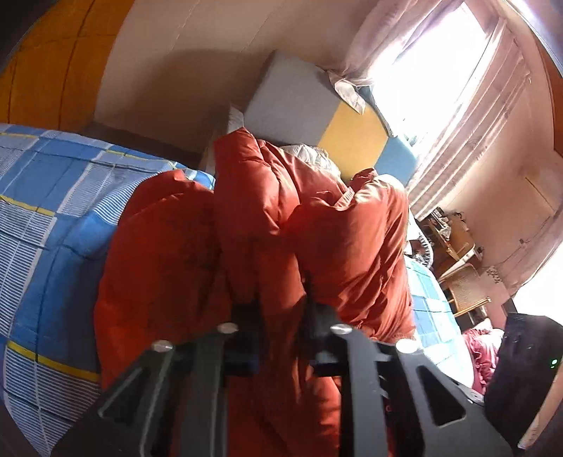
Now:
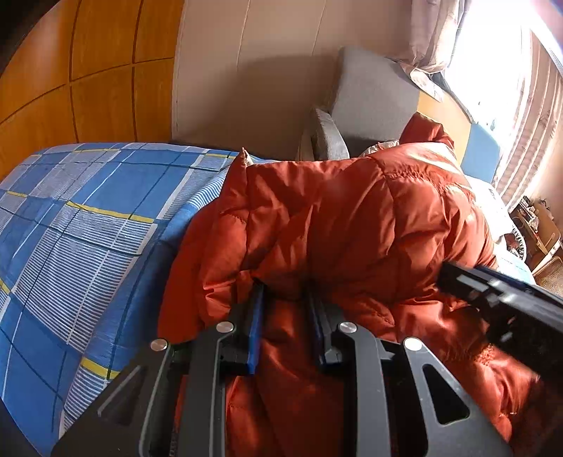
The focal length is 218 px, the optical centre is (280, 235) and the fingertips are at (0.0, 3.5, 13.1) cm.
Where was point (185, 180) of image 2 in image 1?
[85, 175]
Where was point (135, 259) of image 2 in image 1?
[40, 251]
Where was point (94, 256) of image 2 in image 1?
[8, 246]
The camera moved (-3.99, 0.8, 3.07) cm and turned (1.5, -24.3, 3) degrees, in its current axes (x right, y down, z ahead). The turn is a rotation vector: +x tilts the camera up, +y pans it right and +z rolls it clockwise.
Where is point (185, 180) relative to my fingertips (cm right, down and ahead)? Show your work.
Match in image 1: (85, 175)
Lens distortion: too large to triangulate
Depth ≈ 25.4 cm
Right of the camera ≈ -12.1 cm
Down from the camera ≈ -7.0 cm
Offset = (right, down, depth) − fingertips = (-12.1, -7.0, 25.4) − (0.0, 3.5, 13.1) = (-12.1, -10.5, 12.3) cm
If I closed now, would that point be between the fingertips? no
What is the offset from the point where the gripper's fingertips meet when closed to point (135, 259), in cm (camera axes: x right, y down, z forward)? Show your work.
Match in image 1: (40, 251)
Lens distortion: too large to triangulate
Depth ≈ 16.9 cm
Right of the camera ≈ -13.4 cm
Down from the camera ≈ 2.2 cm
Offset = (right, down, depth) − fingertips = (-13.4, 2.2, 16.9) − (0.0, 3.5, 13.1) = (-13.4, -1.3, 3.8) cm
If I closed now, would that point be between the fingertips? no
